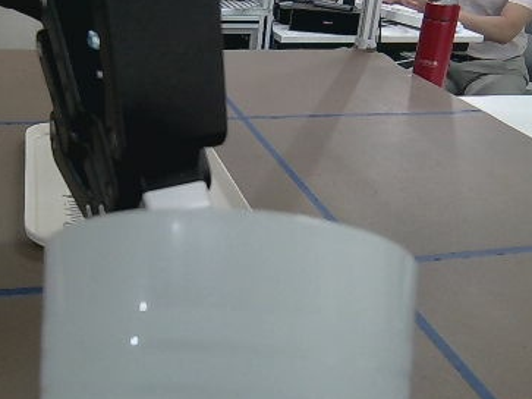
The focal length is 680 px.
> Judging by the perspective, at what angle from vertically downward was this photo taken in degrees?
64 deg
